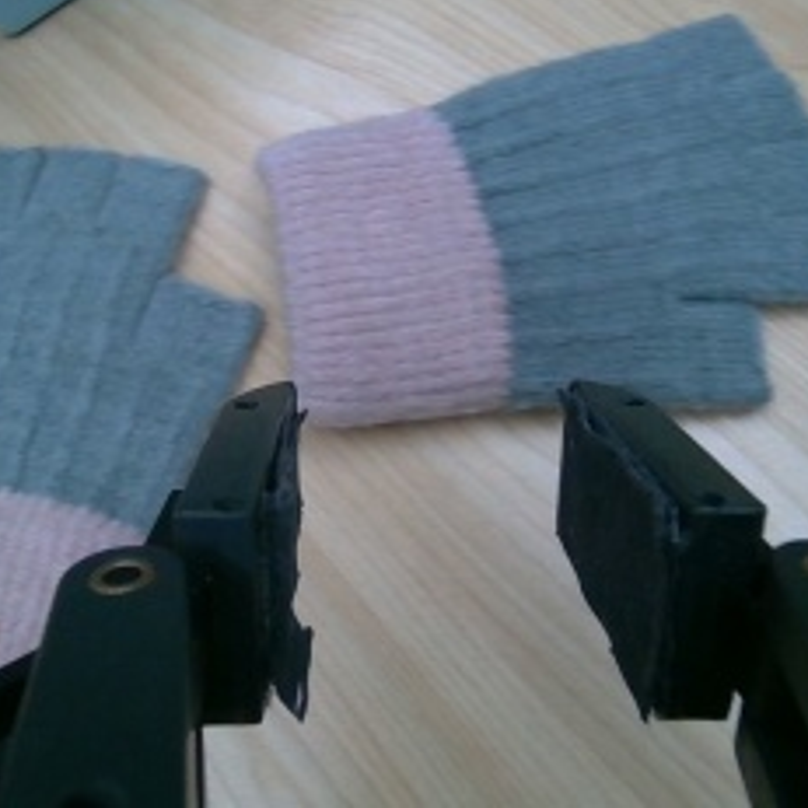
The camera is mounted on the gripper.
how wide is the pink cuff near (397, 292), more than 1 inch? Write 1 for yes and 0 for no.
1
